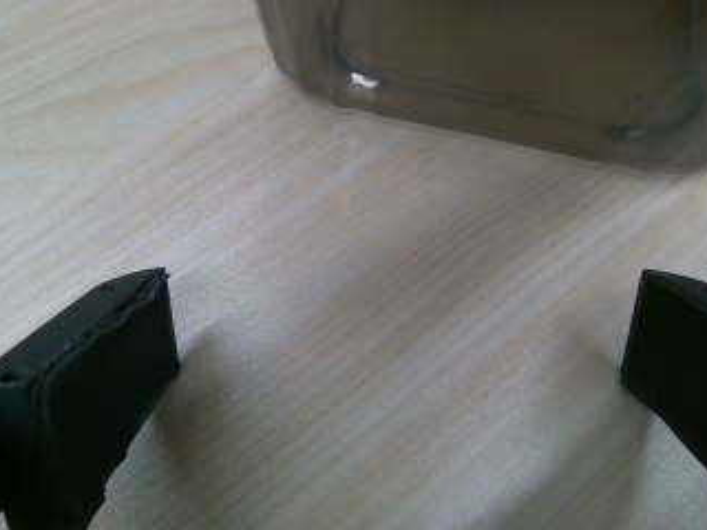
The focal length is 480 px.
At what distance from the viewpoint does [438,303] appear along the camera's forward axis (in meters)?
0.106

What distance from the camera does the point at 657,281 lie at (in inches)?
3.16

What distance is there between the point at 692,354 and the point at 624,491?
33mm

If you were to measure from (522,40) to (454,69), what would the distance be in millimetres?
24

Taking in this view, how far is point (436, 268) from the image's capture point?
0.360ft

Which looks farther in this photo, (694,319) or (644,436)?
(644,436)

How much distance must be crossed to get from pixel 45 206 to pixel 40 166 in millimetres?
13

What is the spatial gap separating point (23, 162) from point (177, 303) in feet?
0.197

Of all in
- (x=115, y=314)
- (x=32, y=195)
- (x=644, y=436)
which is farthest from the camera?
(x=32, y=195)

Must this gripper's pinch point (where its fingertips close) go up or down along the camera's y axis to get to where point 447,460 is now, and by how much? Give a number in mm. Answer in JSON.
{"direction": "down", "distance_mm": 30}

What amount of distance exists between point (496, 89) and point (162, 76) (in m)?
0.094

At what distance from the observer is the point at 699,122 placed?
125mm

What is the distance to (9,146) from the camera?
0.411 ft

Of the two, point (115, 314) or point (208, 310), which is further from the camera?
point (208, 310)

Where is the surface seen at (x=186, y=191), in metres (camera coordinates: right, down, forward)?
(-0.041, -0.018, 0.119)

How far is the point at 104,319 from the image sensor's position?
0.069 m

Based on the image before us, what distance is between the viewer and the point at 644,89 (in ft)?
0.430

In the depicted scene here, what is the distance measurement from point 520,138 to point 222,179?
77 mm

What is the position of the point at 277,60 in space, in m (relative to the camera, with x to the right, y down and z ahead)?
(-0.022, -0.058, 0.137)

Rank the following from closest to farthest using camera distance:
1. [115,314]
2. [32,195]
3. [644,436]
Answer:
[115,314] < [644,436] < [32,195]

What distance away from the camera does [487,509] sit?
89 millimetres

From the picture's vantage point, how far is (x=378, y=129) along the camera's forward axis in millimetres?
127

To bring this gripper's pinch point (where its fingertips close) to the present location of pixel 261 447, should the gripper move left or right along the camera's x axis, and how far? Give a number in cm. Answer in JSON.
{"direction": "left", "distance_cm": 2.8}

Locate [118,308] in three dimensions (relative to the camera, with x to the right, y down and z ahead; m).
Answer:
(-0.036, 0.007, 0.073)

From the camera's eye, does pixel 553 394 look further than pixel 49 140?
No

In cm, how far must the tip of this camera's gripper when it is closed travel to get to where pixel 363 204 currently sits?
2.4

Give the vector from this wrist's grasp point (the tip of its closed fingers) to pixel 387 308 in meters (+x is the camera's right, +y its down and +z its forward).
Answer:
(-0.003, 0.002, -0.008)
